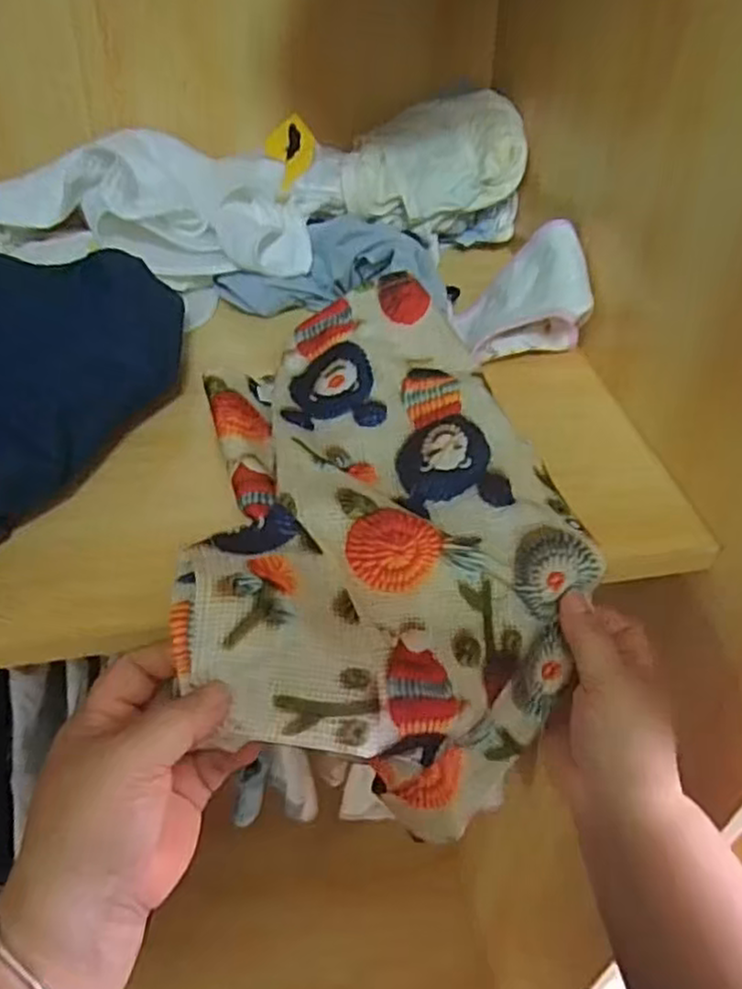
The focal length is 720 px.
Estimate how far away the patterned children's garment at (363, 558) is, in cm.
44.2
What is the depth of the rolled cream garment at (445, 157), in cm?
64.2
